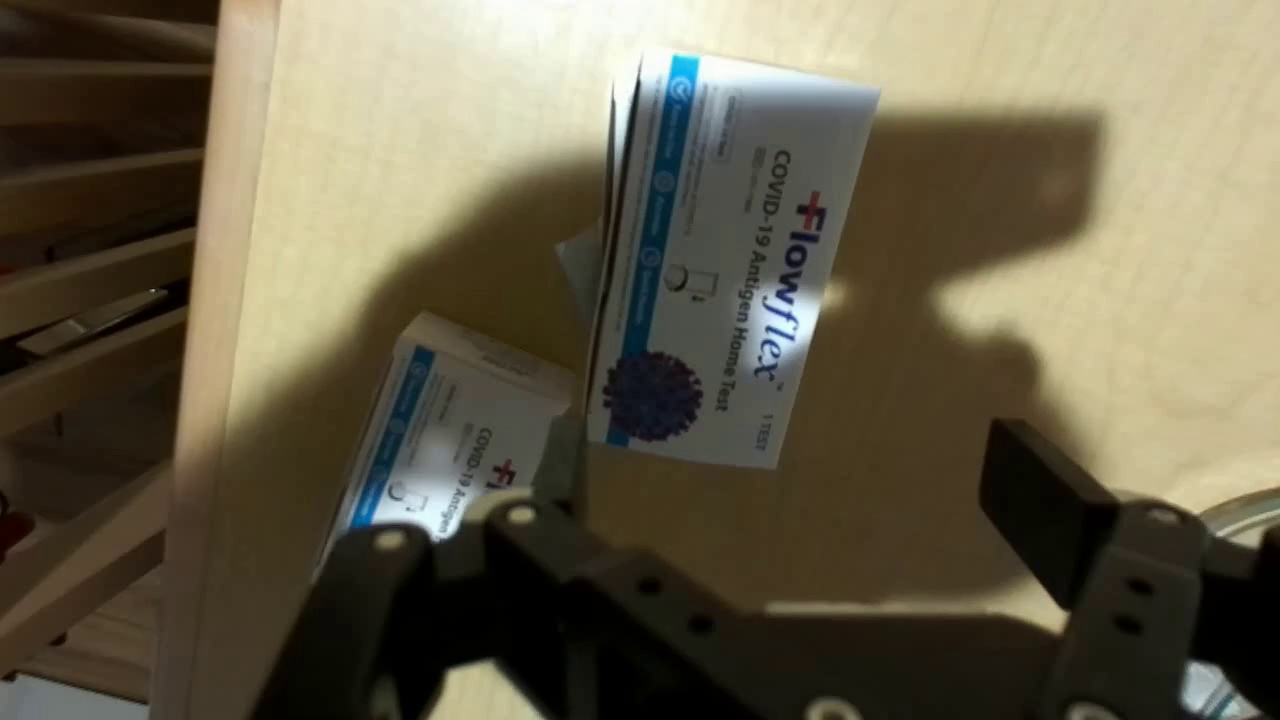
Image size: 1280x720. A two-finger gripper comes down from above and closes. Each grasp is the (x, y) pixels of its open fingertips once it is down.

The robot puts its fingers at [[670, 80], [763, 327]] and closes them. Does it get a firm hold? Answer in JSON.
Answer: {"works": false, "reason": "too_narrow"}

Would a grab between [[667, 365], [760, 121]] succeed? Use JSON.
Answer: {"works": false, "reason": "too_narrow"}

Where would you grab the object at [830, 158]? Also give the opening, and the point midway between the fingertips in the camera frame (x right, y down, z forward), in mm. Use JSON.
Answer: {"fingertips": [[577, 234], [839, 282]], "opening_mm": 87, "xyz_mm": [20, -35, 240]}

